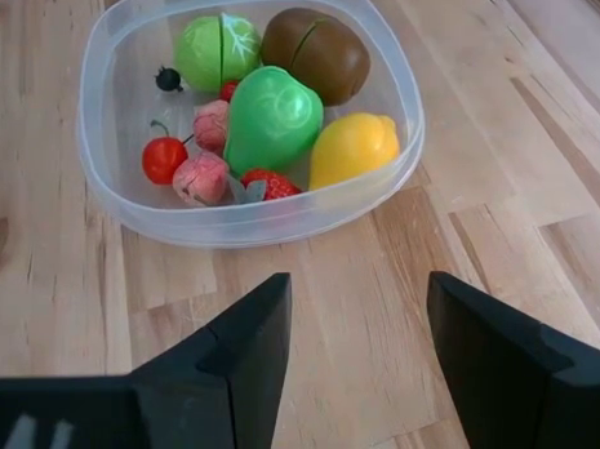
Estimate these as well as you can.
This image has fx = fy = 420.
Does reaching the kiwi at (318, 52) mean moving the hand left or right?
left
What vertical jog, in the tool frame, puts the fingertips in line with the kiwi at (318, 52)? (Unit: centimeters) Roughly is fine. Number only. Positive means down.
-6
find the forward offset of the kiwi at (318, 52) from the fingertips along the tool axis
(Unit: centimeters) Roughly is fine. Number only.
15
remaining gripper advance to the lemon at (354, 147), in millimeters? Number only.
117
